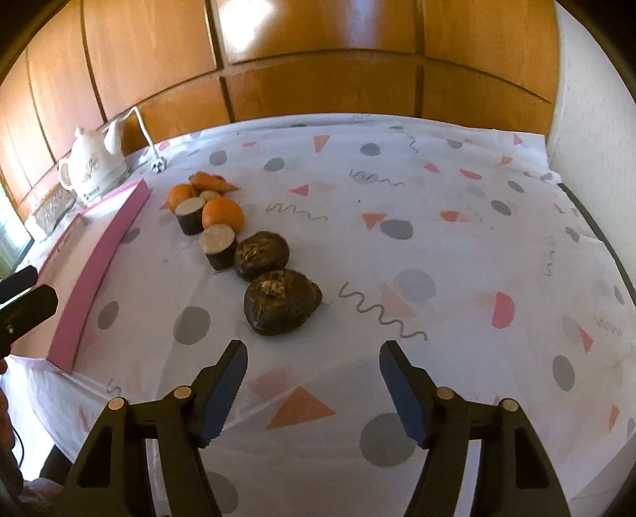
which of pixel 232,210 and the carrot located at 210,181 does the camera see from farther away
It's the carrot located at 210,181.
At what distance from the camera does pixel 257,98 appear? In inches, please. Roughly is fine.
Estimated at 15 inches.
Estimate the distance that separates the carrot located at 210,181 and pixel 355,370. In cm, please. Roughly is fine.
Around 24 centimetres, point to point.
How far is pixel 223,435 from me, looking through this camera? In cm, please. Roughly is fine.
It's roughly 11 centimetres from the lens.
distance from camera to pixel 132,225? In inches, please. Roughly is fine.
Looks like 10 inches.
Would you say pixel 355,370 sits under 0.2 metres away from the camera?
yep
